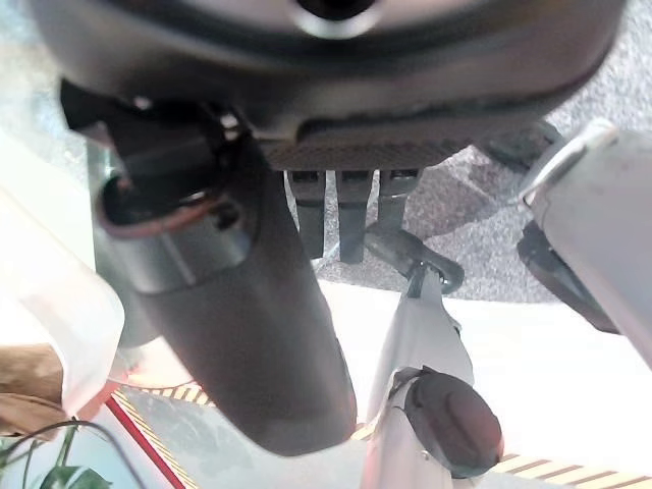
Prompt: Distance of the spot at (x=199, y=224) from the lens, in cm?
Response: 6.1 cm

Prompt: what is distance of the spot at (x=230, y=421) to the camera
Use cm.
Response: 8.3 cm

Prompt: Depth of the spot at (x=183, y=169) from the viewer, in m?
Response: 0.062 m

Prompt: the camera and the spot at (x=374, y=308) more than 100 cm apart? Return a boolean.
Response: False

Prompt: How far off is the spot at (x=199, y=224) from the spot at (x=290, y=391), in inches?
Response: 2.0 in

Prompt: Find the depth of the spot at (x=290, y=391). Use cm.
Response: 8.3 cm

